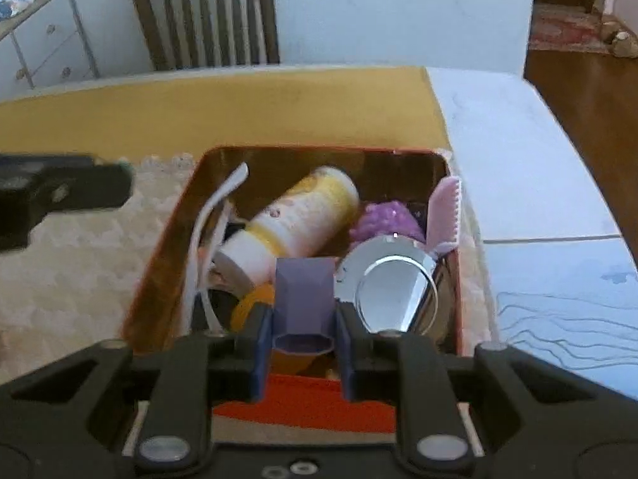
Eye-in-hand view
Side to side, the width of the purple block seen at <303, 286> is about 0.018 m.
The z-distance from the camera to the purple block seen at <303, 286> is 0.139 m.
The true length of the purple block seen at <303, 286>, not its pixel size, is 0.030 m.
